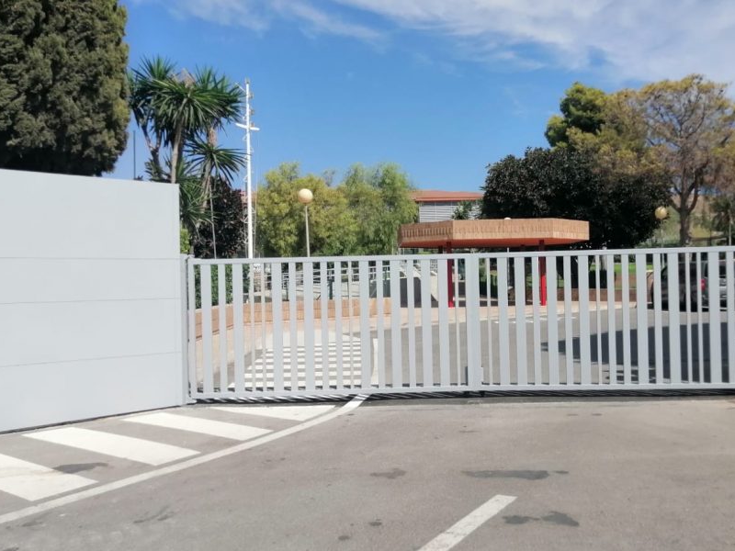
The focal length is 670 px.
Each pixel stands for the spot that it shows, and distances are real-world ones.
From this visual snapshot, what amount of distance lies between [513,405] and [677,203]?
2967 cm

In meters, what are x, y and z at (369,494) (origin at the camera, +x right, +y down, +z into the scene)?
(0.02, 1.50, 4.61)

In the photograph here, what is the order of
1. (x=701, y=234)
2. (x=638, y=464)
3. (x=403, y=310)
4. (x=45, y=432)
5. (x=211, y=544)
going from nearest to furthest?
(x=211, y=544), (x=638, y=464), (x=45, y=432), (x=403, y=310), (x=701, y=234)

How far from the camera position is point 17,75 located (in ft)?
47.8

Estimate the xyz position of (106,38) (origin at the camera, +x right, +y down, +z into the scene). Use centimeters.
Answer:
(-617, -563, 1638)

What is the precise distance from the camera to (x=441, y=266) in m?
7.69

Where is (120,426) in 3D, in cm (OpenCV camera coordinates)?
(-254, 156, 712)

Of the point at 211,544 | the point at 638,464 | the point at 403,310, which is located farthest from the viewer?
the point at 403,310

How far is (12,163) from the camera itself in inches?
623

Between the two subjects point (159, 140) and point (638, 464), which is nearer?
point (638, 464)

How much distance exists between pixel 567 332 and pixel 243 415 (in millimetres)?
3722

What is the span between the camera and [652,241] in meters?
38.4

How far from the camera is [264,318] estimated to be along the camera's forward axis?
7.77 m

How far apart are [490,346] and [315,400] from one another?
2.17m

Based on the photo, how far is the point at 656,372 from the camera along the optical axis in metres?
7.41

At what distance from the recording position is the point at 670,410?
6776 mm

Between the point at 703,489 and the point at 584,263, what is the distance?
3.46 metres

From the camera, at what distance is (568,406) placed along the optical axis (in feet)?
23.5

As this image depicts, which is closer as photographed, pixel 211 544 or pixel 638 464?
pixel 211 544

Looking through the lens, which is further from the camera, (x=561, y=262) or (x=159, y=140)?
(x=159, y=140)

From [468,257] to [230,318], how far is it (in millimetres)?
5017

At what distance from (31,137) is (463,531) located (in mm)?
14217

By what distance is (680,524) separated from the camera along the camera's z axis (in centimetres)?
378
